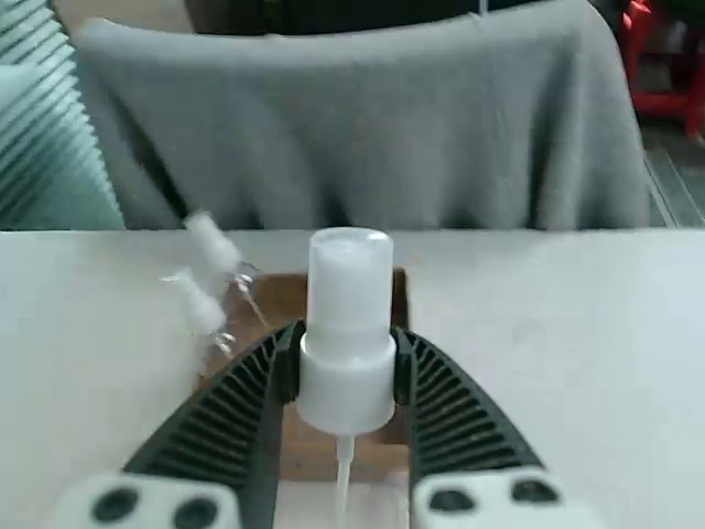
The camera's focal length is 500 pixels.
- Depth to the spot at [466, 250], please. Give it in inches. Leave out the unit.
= 19.5
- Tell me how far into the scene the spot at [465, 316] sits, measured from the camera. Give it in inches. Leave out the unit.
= 17.3
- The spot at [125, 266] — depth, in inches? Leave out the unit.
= 20.8
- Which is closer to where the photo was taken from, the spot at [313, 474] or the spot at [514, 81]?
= spot at [313, 474]
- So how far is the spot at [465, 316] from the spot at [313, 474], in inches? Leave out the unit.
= 7.3
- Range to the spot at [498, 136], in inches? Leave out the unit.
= 16.8
